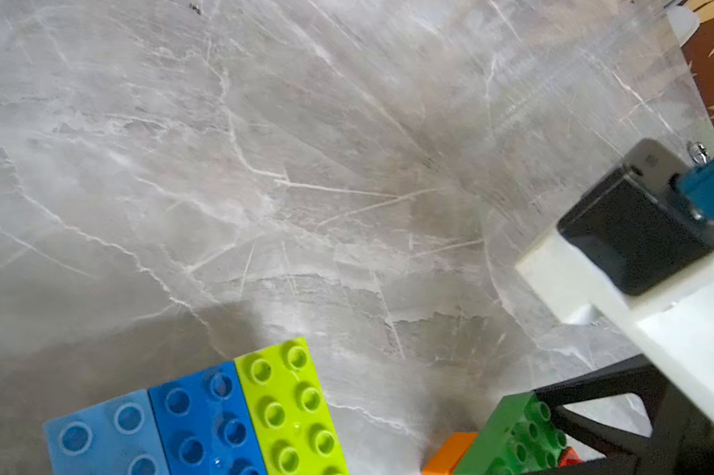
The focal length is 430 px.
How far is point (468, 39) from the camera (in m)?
0.357
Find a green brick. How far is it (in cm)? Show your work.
Pixel: (291, 418)
Edges: (261, 448), (332, 425)
Size in the image = √((332 − 261)² + (448 − 425)²) = 75 px
Physical size ≈ 3.0 cm
Depth = focal length × physical size ÷ size in the image = 430 × 3.0 ÷ 75 = 17.2 cm
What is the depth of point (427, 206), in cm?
28.4
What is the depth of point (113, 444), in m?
0.136
